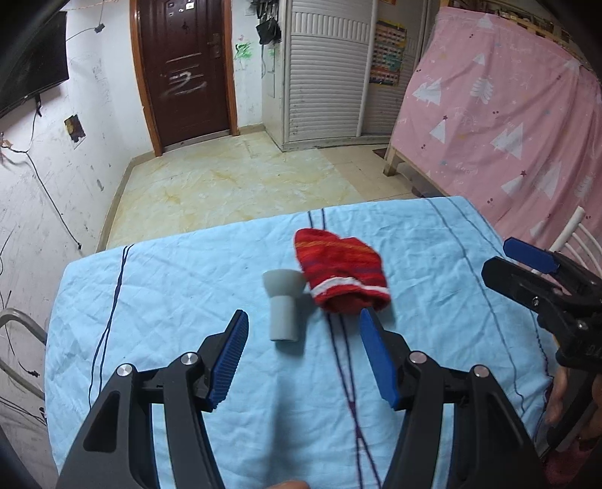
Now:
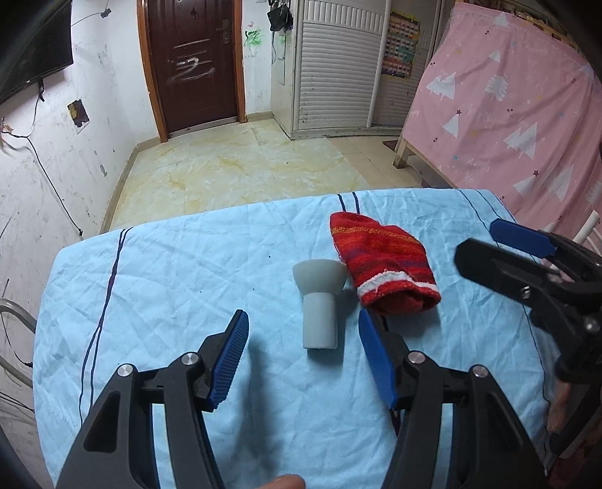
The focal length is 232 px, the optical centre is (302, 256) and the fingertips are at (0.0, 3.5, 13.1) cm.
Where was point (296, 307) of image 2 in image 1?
[267, 308]
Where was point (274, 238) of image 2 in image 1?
[250, 252]
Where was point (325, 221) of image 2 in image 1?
[293, 237]
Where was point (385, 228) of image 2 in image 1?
[343, 240]
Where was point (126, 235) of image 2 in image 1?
[128, 251]
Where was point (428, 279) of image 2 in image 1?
[380, 283]
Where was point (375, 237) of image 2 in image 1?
[332, 249]
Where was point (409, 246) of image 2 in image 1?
[364, 255]
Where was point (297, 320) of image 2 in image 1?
[267, 318]
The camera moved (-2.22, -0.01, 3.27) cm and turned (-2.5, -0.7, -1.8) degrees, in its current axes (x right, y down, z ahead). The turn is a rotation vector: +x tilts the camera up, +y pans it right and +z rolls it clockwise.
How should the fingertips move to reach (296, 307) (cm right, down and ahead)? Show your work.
In image 1: (267, 308)
Lens distortion: small
With the camera's turn undone = (267, 308) rotated by (2.5, 0.7, 1.8) degrees = (269, 296)
Parallax in x = 269 - 296 = -27 px
Pixels from centre = 269 - 302 = -33 px
Depth = (focal length × move right - pixels from centre × move ahead) / parallax = (232 × (-2.22) - (-33) × 3.27) / (-27) = (-515.04 - (-107.91)) / (-27) = -407.13 / (-27) = 15.1 cm
Right of the camera = (x - centre x) × depth / focal length = (296 - 302) × 15.1 / 232 = -0.4 cm
Down from the camera = (y - centre y) × depth / focal length = (307 - 256) × 15.1 / 232 = 3.3 cm
From the fingertips = (right, down, depth) - fingertips = (-0.4, 3.3, 15.1) - (0.0, 3.5, 13.1) = (-0.4, -0.2, 2.0) cm
Between the fingers? no
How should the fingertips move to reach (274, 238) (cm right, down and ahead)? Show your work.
In image 1: (250, 252)
Lens distortion: small
With the camera's turn undone = (250, 252) rotated by (2.5, 0.7, 1.8) degrees = (253, 240)
Parallax in x = 253 - 274 = -21 px
Pixels from centre = 253 - 302 = -49 px
Depth = (focal length × move right - pixels from centre × move ahead) / parallax = (232 × (-2.22) - (-49) × 3.27) / (-21) = (-515.04 - (-160.23)) / (-21) = -354.81 / (-21) = 16.9 cm
Right of the camera = (x - centre x) × depth / focal length = (274 - 302) × 16.9 / 232 = -2.0 cm
Down from the camera = (y - centre y) × depth / focal length = (238 - 256) × 16.9 / 232 = -1.3 cm
From the fingertips = (right, down, depth) - fingertips = (-2.0, -1.3, 16.9) - (0.0, 3.5, 13.1) = (-2.0, -4.8, 3.8) cm
Between the fingers? no
